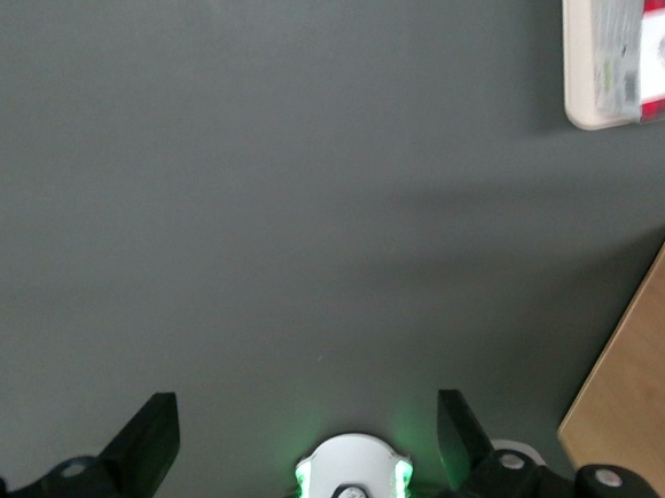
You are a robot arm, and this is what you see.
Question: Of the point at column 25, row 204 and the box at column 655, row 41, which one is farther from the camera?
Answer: The point at column 25, row 204.

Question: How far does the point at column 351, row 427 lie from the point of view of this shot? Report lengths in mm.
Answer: Approximately 706 mm.

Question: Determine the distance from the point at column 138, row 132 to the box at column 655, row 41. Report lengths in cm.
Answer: Approximately 56.9 cm.

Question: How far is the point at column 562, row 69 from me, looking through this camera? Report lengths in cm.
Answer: Approximately 49.8 cm.

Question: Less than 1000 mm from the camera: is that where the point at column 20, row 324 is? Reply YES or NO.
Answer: YES.

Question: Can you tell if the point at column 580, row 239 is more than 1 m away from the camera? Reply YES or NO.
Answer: NO.

